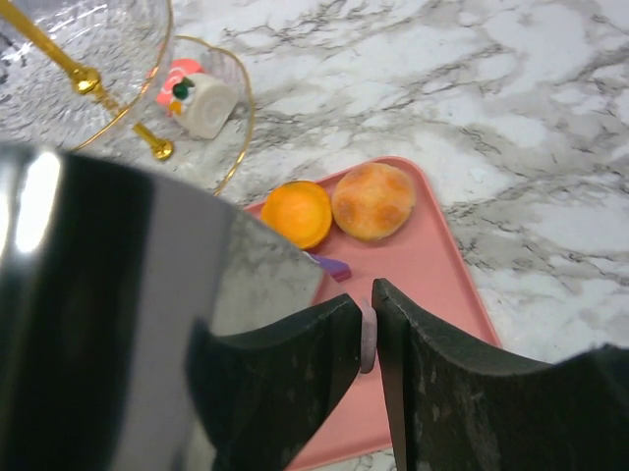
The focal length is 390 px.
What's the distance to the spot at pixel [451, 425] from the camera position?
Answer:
6.1cm
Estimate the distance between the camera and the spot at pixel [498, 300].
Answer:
29.5cm
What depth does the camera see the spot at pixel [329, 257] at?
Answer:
33.3cm
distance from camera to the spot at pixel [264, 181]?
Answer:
37.7cm
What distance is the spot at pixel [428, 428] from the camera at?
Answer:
7.4cm
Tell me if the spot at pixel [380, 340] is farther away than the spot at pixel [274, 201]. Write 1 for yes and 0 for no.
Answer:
0
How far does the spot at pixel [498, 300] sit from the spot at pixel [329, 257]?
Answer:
13.8cm
